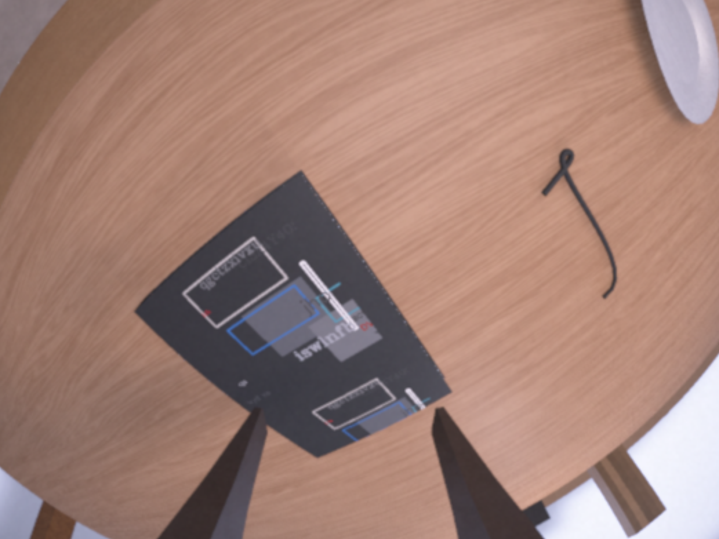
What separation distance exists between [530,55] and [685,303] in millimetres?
461

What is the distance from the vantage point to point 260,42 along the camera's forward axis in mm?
132

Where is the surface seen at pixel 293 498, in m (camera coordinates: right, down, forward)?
(-0.081, 0.283, 0.318)

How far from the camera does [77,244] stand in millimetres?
156

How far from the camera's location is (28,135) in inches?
21.35

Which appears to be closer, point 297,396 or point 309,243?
point 309,243

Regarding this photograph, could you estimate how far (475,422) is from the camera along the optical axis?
0.29 metres

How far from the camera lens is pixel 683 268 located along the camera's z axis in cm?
26.9

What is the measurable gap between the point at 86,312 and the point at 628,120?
45.5cm

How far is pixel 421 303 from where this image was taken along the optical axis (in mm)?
216

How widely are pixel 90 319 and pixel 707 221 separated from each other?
0.69 m

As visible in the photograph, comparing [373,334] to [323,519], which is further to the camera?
[323,519]

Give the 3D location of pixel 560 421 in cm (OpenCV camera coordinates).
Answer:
(27.9, 20.5, 34.3)

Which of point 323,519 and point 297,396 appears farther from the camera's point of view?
point 323,519

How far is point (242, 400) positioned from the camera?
0.681 ft

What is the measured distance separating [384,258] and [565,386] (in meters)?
0.29

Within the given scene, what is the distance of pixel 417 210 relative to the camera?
0.19 meters

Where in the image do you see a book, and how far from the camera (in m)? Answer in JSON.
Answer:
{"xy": [296, 324], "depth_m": 0.186}
